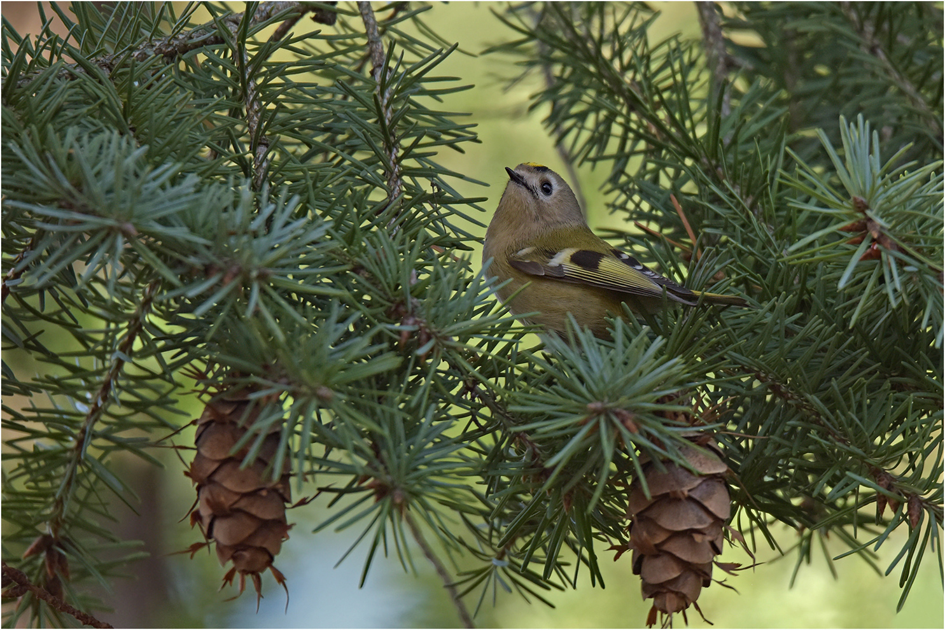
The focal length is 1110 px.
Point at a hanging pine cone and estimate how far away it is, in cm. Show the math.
Pixel: (239, 492)
Opposite edges: (222, 396), (258, 602)
Span in pixels = √((258 - 222)² + (602 - 396)²) = 209 px
Real span ≈ 6.3 cm
Distance = focal length × real span / span in pixels = 1110 × 6.3 / 209 = 33.5 cm
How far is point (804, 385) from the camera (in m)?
0.383
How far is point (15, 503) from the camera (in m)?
0.425
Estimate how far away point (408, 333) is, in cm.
35.3
